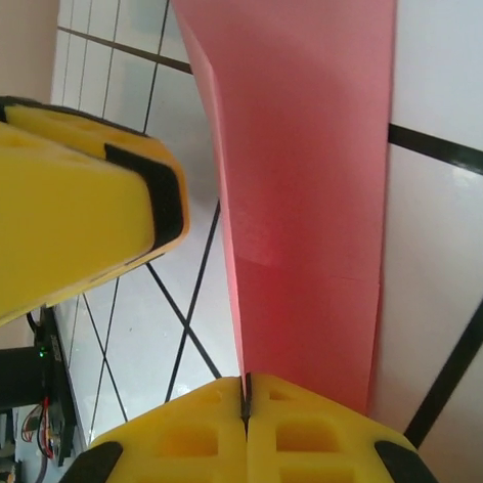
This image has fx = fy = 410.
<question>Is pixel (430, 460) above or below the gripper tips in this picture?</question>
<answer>Below.</answer>
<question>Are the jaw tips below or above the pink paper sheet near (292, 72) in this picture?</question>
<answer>Below.</answer>
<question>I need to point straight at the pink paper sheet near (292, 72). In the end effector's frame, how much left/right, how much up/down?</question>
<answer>1.3 cm right, 6.6 cm up.</answer>
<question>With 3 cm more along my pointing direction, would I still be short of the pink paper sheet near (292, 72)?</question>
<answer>Yes.</answer>
